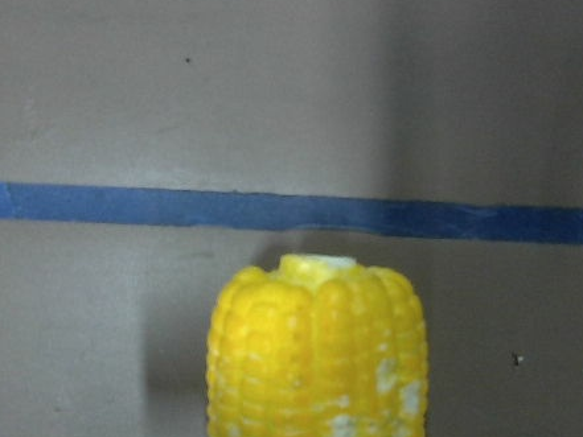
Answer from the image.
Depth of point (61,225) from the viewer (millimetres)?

171 millimetres

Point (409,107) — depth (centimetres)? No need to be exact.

17 centimetres

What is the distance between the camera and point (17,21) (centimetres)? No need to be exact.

17 centimetres

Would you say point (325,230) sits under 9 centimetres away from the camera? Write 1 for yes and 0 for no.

0

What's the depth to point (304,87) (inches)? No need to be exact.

7 inches

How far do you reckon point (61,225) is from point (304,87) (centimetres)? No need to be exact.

8 centimetres

